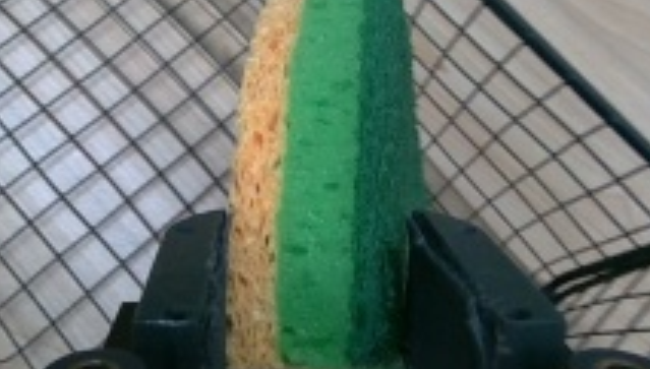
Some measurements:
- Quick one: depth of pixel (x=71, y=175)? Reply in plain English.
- That's 19.6 cm.
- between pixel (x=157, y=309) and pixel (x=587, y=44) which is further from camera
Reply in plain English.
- Pixel (x=587, y=44) is the more distant one.
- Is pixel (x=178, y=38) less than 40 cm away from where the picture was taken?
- yes
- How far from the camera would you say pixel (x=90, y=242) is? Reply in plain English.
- That's 19.1 cm.
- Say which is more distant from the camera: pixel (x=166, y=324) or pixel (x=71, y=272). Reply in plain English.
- Pixel (x=71, y=272), I'd say.
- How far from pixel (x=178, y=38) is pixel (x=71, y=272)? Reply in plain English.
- Around 8.4 cm.
